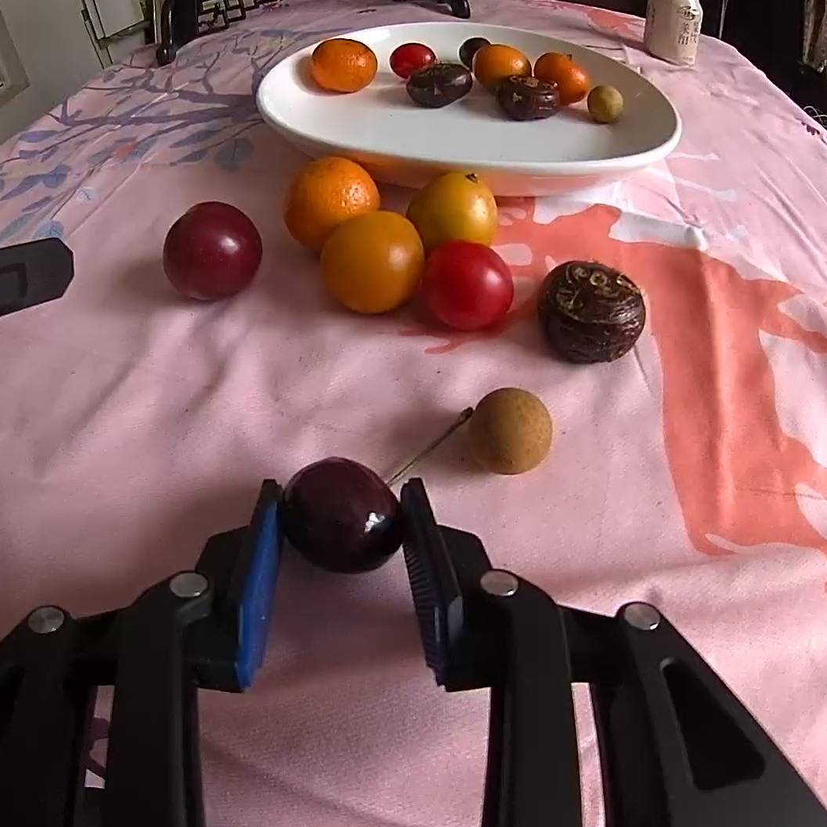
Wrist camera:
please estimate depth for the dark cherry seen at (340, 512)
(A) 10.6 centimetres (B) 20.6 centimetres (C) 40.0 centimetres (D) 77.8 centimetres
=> (A) 10.6 centimetres
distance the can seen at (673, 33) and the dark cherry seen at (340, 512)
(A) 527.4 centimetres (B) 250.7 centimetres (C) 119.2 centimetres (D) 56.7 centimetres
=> (D) 56.7 centimetres
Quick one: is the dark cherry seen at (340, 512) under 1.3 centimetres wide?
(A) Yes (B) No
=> (B) No
